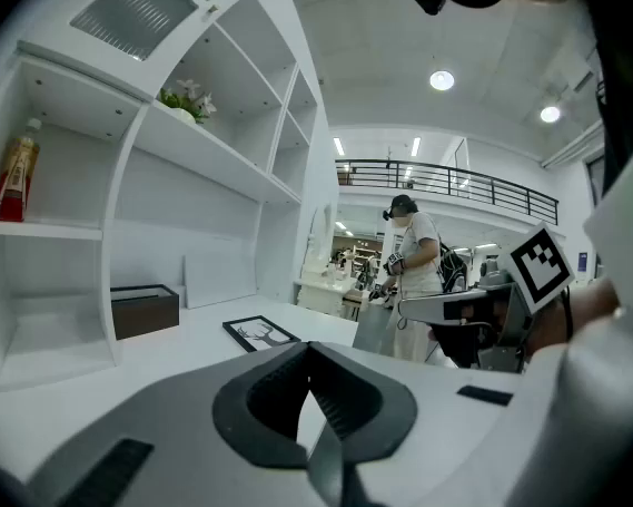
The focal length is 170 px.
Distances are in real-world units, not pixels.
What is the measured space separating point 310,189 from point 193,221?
1116 millimetres

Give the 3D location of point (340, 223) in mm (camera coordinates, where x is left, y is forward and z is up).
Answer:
(-752, 5088, 919)

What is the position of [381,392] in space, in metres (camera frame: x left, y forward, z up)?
(-0.026, 0.052, -0.054)

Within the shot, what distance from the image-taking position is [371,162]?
13.791ft

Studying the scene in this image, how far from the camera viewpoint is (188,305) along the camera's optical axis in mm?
498

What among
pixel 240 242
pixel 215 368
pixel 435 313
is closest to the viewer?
pixel 215 368

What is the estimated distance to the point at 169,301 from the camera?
0.35 meters

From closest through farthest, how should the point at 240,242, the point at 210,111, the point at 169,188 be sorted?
the point at 210,111, the point at 169,188, the point at 240,242

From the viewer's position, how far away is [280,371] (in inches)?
2.88

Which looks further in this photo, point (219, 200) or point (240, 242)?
point (240, 242)

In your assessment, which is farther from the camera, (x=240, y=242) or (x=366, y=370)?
(x=240, y=242)

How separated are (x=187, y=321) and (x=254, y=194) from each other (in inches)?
23.55

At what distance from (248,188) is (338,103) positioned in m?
4.67

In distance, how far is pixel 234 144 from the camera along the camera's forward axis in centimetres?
58.8

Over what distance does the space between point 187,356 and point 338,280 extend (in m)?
1.60

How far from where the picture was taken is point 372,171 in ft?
14.01

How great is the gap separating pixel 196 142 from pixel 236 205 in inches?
16.60

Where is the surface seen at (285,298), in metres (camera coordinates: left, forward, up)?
(0.156, 0.822, -0.226)

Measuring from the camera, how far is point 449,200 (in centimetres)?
332.9

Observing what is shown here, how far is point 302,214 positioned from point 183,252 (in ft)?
1.84

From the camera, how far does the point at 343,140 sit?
4.37 metres

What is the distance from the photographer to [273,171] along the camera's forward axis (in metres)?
0.86

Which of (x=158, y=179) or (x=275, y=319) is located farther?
(x=275, y=319)
